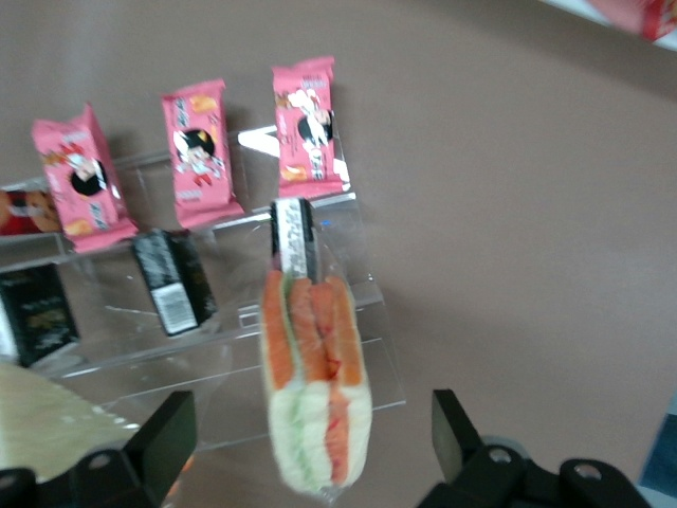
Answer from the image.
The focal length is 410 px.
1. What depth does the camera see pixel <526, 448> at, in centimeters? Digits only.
44.3
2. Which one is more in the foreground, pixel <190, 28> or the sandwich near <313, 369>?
sandwich near <313, 369>
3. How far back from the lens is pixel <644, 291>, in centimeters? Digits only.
43.4
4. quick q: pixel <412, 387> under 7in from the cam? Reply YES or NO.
NO
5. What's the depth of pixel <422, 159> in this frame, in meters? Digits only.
0.421
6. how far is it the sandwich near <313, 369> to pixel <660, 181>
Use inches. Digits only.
17.5
